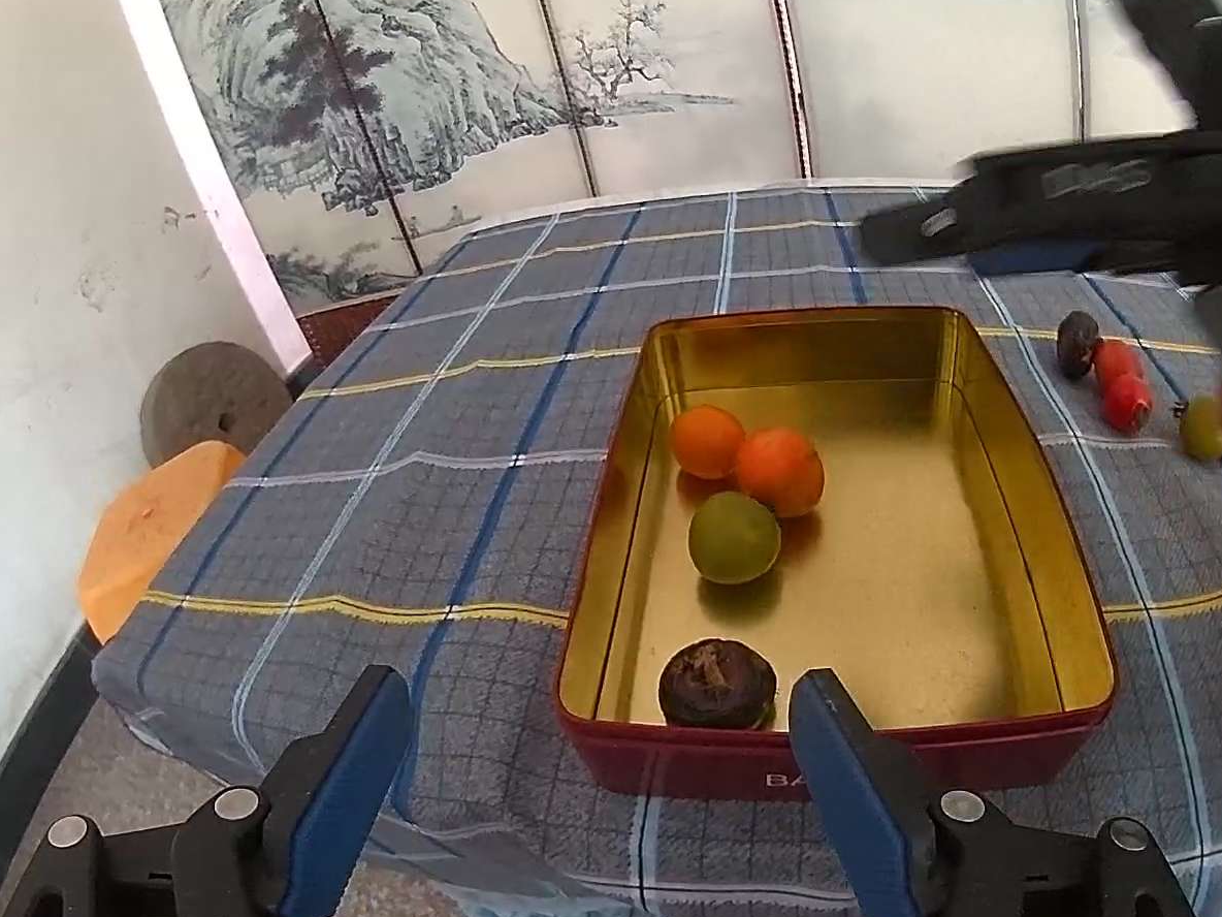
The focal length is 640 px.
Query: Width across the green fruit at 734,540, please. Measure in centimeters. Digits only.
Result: 3.7
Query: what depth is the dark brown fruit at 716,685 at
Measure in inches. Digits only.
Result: 7.8
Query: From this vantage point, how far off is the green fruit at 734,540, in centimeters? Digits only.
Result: 24.0
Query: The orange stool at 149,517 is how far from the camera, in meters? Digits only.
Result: 0.759
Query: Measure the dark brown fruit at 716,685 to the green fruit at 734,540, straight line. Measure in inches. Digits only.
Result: 2.5
